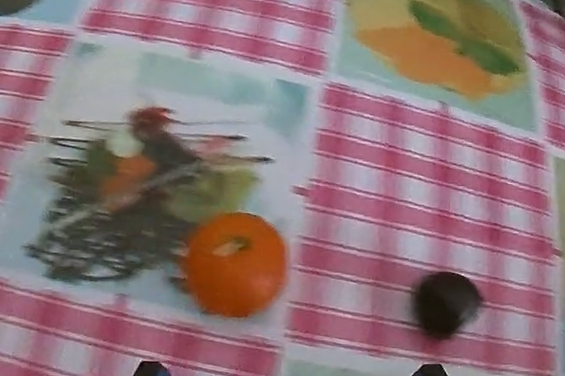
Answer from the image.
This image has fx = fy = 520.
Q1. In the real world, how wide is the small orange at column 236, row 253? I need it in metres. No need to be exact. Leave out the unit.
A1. 0.04

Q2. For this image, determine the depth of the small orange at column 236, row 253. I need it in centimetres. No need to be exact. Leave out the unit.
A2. 17

